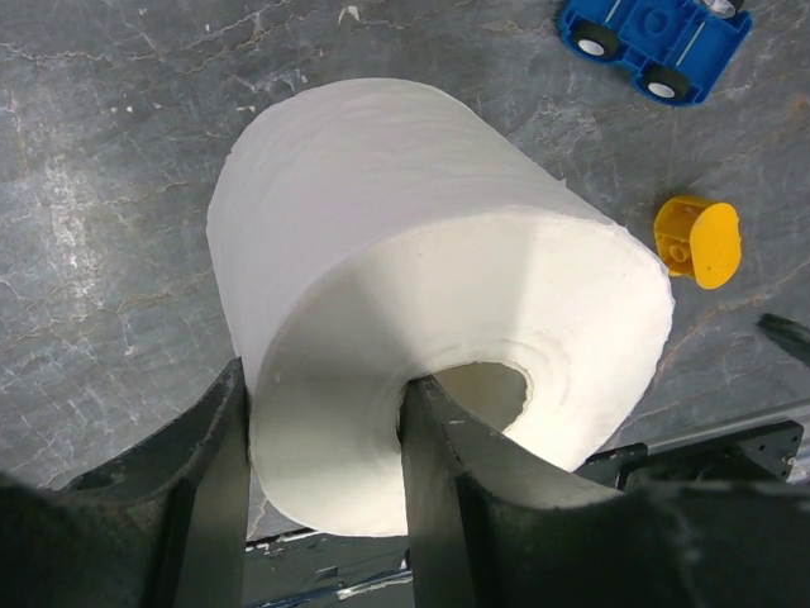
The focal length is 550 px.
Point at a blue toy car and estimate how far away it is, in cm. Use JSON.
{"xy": [671, 38], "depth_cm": 30.5}
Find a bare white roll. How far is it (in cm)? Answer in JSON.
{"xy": [414, 260], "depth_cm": 10.5}
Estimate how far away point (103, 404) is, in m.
0.322
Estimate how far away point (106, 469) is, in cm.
7.9
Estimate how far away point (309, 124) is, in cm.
15.5
